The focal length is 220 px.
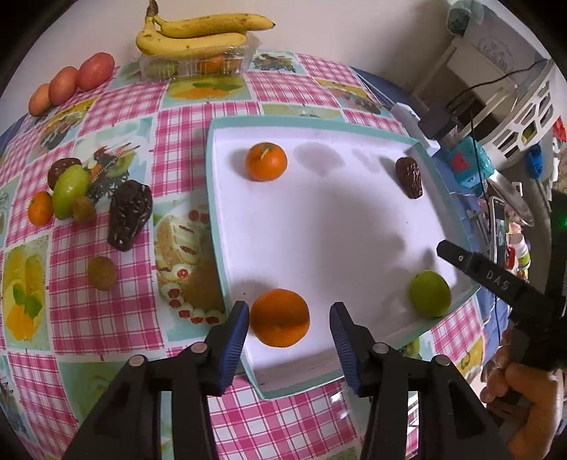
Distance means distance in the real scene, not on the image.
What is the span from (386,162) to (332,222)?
14.1cm

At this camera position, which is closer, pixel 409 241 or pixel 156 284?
pixel 156 284

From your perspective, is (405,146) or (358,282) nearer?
(358,282)

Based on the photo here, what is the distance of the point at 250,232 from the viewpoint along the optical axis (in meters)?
0.174

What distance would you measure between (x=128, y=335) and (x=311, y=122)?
26.6 centimetres

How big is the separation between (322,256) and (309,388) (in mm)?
107

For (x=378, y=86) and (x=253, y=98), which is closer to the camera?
(x=253, y=98)

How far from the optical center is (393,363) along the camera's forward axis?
2.51 inches

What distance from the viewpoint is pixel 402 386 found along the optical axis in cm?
5.2

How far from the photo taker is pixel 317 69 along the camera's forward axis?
0.325m

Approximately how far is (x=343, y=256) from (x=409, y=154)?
0.750 feet

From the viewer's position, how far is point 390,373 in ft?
0.193

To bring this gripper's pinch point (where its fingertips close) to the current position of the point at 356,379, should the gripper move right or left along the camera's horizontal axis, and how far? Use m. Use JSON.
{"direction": "right", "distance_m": 0.025}

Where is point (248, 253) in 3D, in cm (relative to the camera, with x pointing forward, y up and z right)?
(16.8, -0.4, -3.0)

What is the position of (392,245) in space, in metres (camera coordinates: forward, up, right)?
(0.210, 0.003, 0.110)

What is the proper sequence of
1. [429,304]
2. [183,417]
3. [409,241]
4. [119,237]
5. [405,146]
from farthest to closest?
[405,146], [409,241], [429,304], [119,237], [183,417]

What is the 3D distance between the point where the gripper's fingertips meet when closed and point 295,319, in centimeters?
1.0

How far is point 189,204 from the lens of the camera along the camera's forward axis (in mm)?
171

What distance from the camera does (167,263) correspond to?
0.152 m

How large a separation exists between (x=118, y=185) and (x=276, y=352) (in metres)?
0.209

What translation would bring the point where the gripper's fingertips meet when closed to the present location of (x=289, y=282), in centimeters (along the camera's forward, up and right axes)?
(3.9, 0.8, 0.2)

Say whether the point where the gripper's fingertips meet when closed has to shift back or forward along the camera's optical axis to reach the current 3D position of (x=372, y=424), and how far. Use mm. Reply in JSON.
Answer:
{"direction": "back", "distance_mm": 89}

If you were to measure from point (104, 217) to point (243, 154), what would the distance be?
0.490 feet

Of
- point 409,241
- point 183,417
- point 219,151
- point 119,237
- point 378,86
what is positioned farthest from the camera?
point 378,86

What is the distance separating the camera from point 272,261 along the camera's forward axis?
0.171 metres

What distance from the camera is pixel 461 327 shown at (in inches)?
8.14

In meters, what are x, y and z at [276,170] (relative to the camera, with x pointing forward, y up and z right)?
(0.176, 0.066, -0.009)
